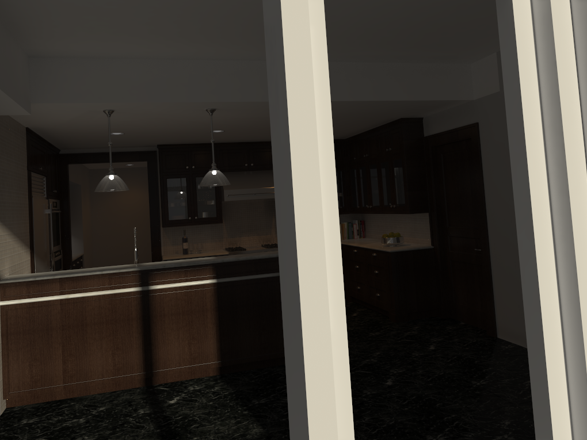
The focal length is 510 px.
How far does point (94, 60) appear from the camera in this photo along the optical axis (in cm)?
447

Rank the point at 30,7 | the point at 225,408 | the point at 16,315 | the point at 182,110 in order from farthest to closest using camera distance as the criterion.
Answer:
the point at 182,110 > the point at 16,315 > the point at 225,408 > the point at 30,7

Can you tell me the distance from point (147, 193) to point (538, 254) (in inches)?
420

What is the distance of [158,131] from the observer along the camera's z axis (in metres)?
6.34

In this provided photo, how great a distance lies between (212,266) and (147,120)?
6.12ft

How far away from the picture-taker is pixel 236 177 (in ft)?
25.7

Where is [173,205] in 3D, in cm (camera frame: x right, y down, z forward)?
(-181, -22, 770)

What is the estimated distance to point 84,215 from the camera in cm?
977

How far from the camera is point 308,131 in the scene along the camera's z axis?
1.09 metres

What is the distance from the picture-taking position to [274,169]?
1.21 meters

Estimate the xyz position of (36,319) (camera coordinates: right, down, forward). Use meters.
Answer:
(-2.21, 0.85, 4.48)

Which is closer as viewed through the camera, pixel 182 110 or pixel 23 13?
pixel 23 13

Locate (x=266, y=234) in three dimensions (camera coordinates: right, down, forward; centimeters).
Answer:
(-44, 24, 840)

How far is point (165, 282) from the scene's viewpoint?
15.6 ft

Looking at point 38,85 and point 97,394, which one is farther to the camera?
point 97,394

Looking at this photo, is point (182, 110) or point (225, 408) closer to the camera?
point (225, 408)

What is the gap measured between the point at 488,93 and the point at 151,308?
404 cm

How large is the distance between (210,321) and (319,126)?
399 centimetres

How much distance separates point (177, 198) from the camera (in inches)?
304

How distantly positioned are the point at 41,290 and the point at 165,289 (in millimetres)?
1045

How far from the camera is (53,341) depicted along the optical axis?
14.8ft

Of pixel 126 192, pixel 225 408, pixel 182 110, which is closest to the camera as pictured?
pixel 225 408

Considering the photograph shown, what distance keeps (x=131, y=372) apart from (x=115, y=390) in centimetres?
22
